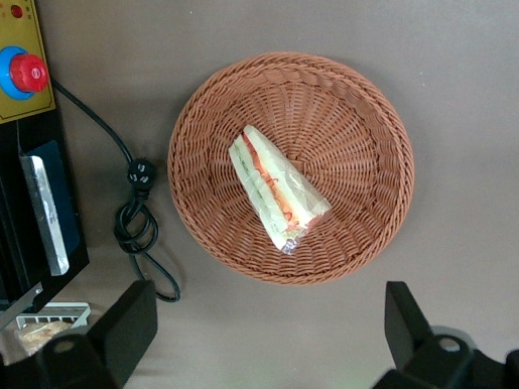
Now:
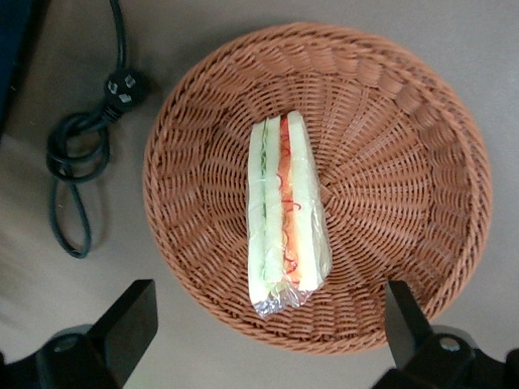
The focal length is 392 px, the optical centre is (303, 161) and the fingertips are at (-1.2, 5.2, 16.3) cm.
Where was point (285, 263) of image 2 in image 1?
[285, 216]
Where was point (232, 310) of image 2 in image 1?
[287, 273]
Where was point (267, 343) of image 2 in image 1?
[320, 280]
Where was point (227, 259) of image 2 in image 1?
[266, 244]
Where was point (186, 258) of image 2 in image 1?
[239, 256]
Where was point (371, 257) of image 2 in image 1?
[354, 188]
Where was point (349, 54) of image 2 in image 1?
[254, 74]
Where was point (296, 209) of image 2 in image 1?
[276, 182]
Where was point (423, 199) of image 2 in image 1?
[360, 131]
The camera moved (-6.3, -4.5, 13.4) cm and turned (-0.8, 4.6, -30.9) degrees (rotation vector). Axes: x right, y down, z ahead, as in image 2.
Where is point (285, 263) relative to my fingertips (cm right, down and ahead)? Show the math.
Same point in image 1: (285, 216)
Lens distortion: small
Without the rotation = (285, 216) rotated by (0.8, -4.6, 30.9) degrees = (230, 186)
Shift in y = 186 - 263 = -77 px
Pixels from centre = 186 - 161 = 25 px
Depth = (focal length * move down - pixels from centre * move ahead) / shift = (392 * (-4.5) - 25 * 13.4) / (-77) = (-1764 - 335) / (-77) = -2099 / (-77) = 27.3 cm
Right of the camera = (x - centre x) * depth / focal length = (285 - 303) * 27.3 / 392 = -1.3 cm
Down from the camera = (y - centre y) * depth / focal length = (263 - 161) * 27.3 / 392 = 7.1 cm
Offset = (right, down, depth) - fingertips = (-1.3, 7.1, 27.3) - (-1.2, 5.2, 16.3) = (-0.1, 1.9, 11.0) cm
Between the fingers? no
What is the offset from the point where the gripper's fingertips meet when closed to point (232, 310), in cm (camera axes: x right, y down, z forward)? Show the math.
Same point in image 1: (287, 273)
Lens distortion: small
Without the rotation = (287, 273) rotated by (0.8, -4.6, 30.9) degrees = (202, 236)
Shift in y = 236 - 310 = -74 px
Pixels from centre = 236 - 161 = 75 px
Depth = (focal length * move down - pixels from centre * move ahead) / shift = (392 * (-4.5) - 75 * 13.4) / (-74) = (-1764 - 1005) / (-74) = -2769 / (-74) = 37.4 cm
Right of the camera = (x - centre x) * depth / focal length = (232 - 303) * 37.4 / 392 = -6.8 cm
Down from the camera = (y - centre y) * depth / focal length = (310 - 161) * 37.4 / 392 = 14.2 cm
Offset = (right, down, depth) - fingertips = (-6.8, 14.2, 37.4) - (-1.2, 5.2, 16.3) = (-5.6, 9.0, 21.1) cm
Between the fingers? no
